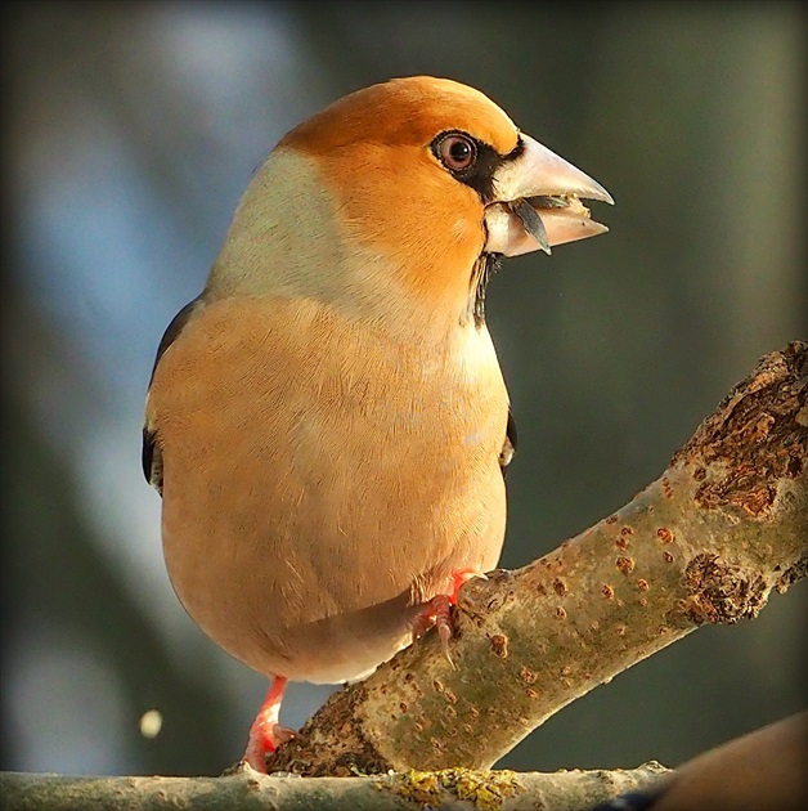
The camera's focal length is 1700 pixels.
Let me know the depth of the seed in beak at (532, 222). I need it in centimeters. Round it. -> I'd estimate 34 cm.
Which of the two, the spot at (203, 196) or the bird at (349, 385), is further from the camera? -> My answer is the spot at (203, 196).
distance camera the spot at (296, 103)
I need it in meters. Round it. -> Estimated at 0.44 m.
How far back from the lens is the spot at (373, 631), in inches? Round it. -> 13 in, roughly.
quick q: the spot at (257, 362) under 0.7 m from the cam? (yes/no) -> Yes
